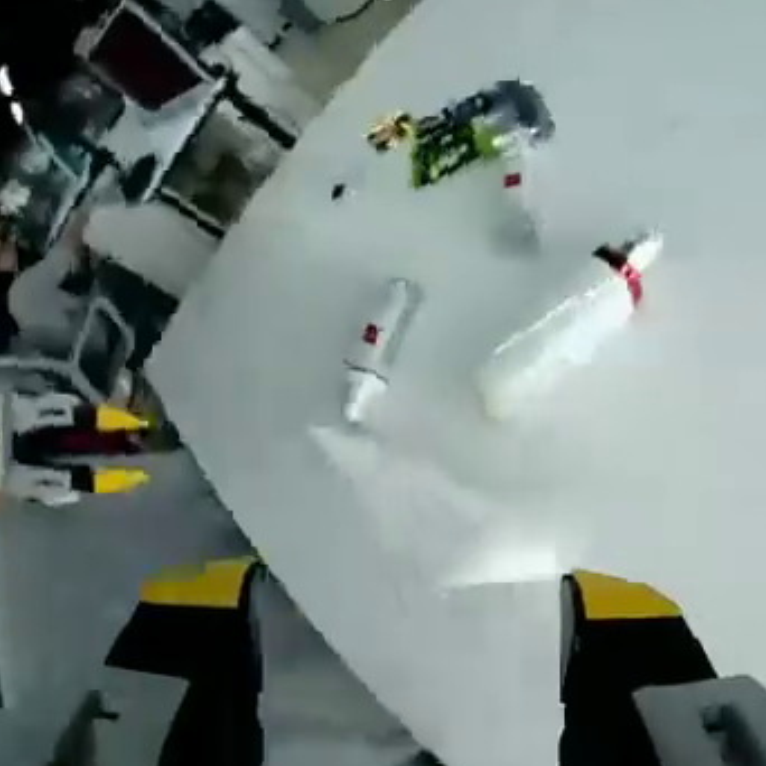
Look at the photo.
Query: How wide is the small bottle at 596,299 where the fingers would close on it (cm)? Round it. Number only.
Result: 4
